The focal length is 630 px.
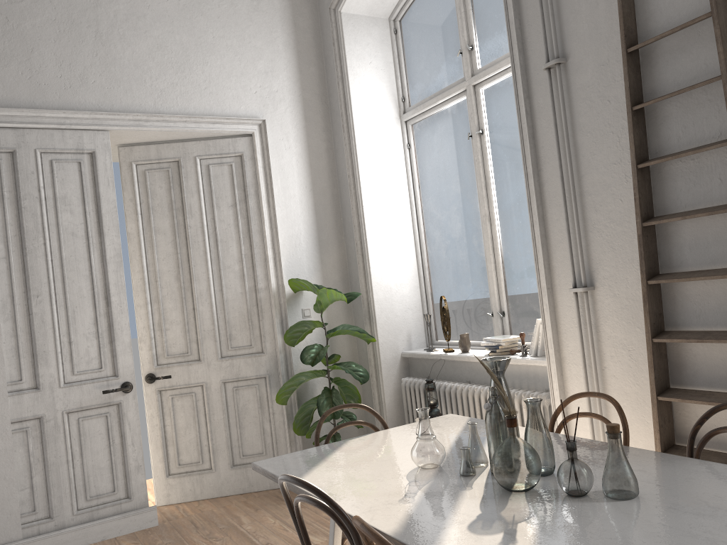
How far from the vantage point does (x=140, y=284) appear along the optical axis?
4886 millimetres

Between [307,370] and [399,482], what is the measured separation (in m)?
2.91

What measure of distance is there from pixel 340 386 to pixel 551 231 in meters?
2.21

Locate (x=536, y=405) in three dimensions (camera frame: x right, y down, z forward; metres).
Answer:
(0.59, 0.43, 2.14)

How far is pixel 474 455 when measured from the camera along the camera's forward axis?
2.31 metres

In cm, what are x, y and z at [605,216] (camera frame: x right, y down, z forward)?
(117, -30, 306)

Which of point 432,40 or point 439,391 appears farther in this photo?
point 432,40

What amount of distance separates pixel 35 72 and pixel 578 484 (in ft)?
13.9

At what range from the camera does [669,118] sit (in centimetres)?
273

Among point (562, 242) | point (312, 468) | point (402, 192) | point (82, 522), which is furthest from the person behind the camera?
point (402, 192)

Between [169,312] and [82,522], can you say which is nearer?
[82,522]

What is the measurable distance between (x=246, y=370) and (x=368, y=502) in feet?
9.95

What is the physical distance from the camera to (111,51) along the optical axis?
4.52 meters

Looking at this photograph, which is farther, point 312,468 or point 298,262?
point 298,262

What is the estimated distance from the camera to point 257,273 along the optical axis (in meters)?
4.98

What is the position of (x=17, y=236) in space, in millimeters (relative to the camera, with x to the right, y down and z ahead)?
(-2296, -274, 4176)

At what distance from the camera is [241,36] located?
16.5 ft

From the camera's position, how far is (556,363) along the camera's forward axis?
337 cm

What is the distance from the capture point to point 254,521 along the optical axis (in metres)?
4.26

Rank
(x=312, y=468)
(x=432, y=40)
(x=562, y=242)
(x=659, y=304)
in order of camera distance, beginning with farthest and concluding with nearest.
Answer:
(x=432, y=40) → (x=562, y=242) → (x=659, y=304) → (x=312, y=468)

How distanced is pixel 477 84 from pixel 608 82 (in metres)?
1.60

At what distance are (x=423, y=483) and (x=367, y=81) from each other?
3.76 meters

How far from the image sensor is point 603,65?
9.81 ft
